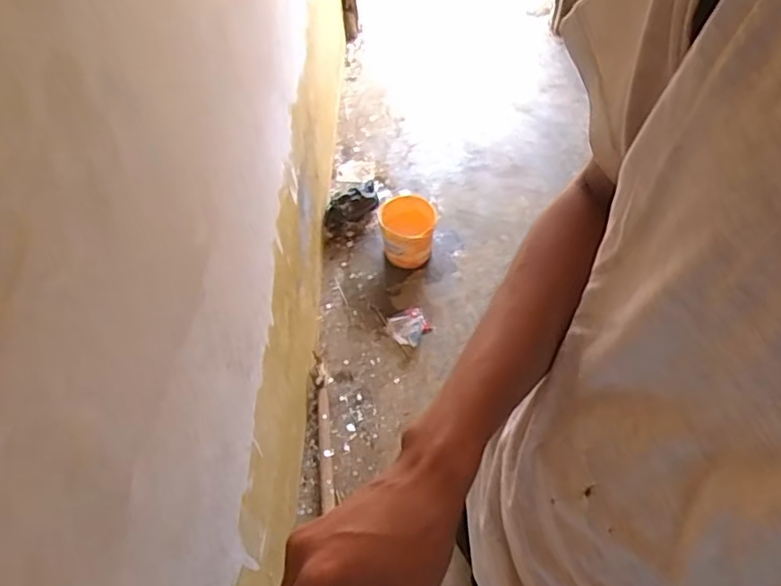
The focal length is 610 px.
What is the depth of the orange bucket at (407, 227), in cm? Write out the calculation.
Edges: (407, 193), (407, 269)
Real size ~ 21.6 cm
Apparent size = 269 - 193 = 76 px
Distance = focal length * real size / apparent size = 610 * 21.6 / 76 = 173.4 cm
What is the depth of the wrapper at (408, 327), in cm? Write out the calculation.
Edges: (388, 335), (423, 313)
Real size ~ 11.2 cm
Apparent size = sqrt((423 - 388)**2 + (335 - 313)**2) = 41 px
Distance = focal length * real size / apparent size = 610 * 11.2 / 41 = 166.6 cm
